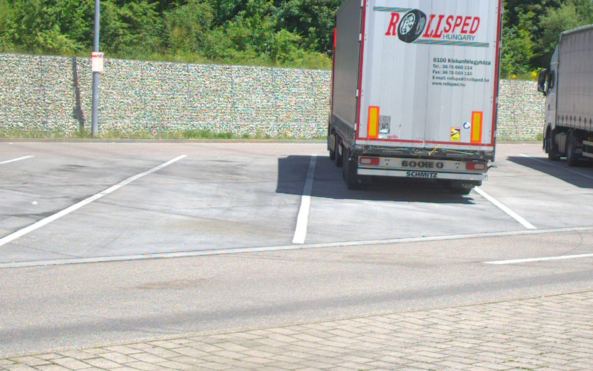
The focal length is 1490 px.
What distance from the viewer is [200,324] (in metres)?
11.0

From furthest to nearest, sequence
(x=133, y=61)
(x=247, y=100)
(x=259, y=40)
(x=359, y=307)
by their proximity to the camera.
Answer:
(x=259, y=40) → (x=247, y=100) → (x=133, y=61) → (x=359, y=307)

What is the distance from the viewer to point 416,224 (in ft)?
73.5

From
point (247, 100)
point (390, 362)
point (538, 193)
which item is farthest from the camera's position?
point (247, 100)

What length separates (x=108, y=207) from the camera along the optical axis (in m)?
23.1

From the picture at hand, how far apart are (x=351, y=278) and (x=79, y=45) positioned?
36647 mm

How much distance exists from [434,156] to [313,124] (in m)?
25.2

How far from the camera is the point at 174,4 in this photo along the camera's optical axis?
5625 cm

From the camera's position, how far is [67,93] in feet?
157

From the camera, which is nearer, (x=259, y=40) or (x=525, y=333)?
(x=525, y=333)

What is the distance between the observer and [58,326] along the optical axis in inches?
421

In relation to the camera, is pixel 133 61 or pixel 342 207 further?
pixel 133 61

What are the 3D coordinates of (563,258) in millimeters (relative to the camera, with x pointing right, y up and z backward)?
(3092, -844, -17239)

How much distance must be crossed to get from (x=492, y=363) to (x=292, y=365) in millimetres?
1227

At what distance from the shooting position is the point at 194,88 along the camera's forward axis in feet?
169

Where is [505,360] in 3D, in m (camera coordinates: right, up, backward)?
(1.27, -1.06, -9.06)

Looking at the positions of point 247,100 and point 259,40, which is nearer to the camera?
point 247,100

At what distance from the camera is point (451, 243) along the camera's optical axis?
64.3 ft

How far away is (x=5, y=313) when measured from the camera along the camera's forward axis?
1158cm

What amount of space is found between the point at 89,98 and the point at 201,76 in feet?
16.0

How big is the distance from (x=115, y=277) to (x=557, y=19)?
189ft

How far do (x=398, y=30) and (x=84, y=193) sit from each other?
20.4ft

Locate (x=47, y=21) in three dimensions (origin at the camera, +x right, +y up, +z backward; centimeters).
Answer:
(-839, 547, -5039)
